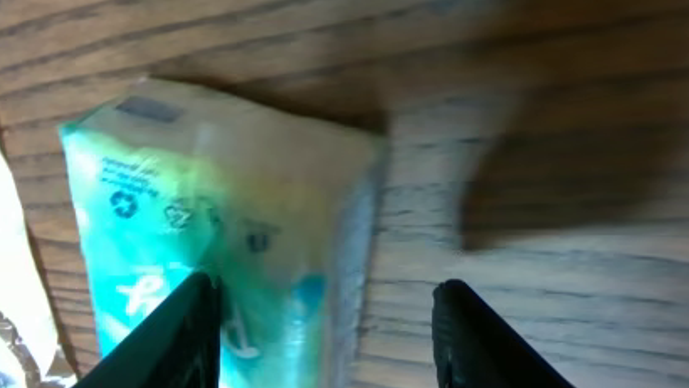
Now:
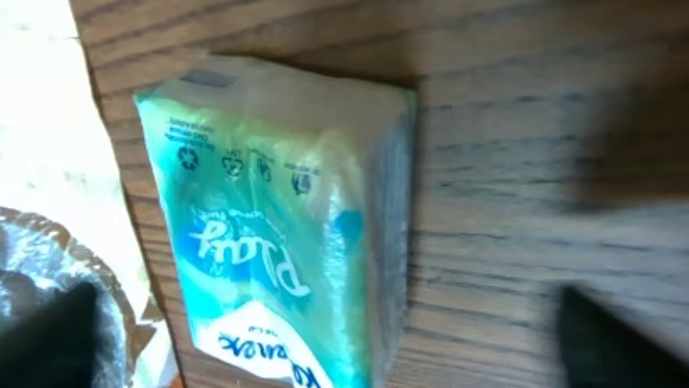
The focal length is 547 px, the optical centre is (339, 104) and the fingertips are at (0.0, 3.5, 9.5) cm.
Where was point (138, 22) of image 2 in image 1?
[45, 48]
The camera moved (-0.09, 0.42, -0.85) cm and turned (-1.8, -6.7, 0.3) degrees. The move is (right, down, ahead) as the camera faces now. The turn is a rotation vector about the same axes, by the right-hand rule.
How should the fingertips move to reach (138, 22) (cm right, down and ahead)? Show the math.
Match in image 1: (45, 48)
Lens distortion: small, but the shift is too small to rely on once the turn is undone
Depth by eye ≈ 13.3 cm
Right of the camera = (x - centre x) × depth / focal length = (138 - 339) × 13.3 / 547 = -4.9 cm
Down from the camera = (y - centre y) × depth / focal length = (22 - 104) × 13.3 / 547 = -2.0 cm
Offset = (right, down, depth) - fingertips = (-4.9, -2.0, 13.3) - (0.0, 3.5, 9.5) = (-4.9, -5.5, 3.8) cm
Between the fingers? no
